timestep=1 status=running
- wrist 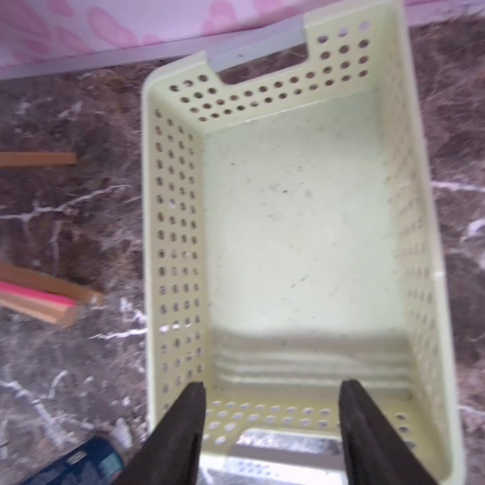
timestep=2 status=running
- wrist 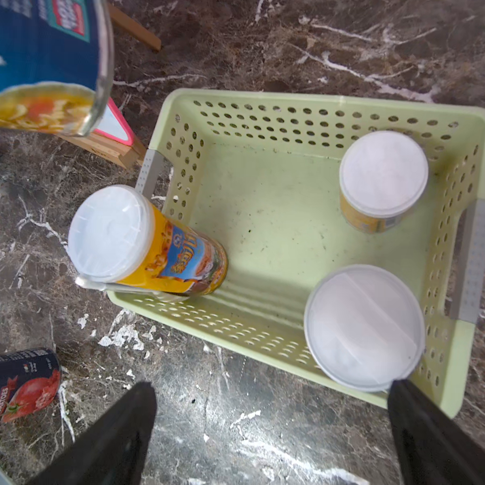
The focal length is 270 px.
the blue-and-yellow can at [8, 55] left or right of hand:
Left
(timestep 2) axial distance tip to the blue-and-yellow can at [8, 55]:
6 centimeters
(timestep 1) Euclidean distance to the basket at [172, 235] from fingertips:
19 centimeters
